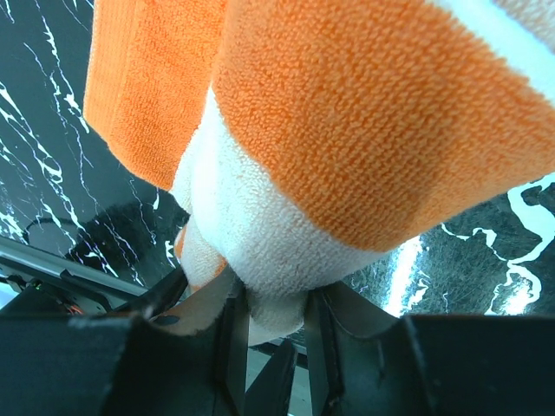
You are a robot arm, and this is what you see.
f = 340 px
Operator: How far into the scene is pixel (299,284), counting from the camera? [cm]
Robot: 11.0
Operator: Is pixel (535,175) or pixel (85,125) the nearer one?
Robot: pixel (535,175)
Operator: What distance separates pixel (511,141) from the camera? [cm]
Robot: 8.1
Operator: I'd like the distance from the camera to pixel (206,175). [cm]
Robot: 11.5
Operator: depth of pixel (73,134)
[cm]
Robot: 23.6
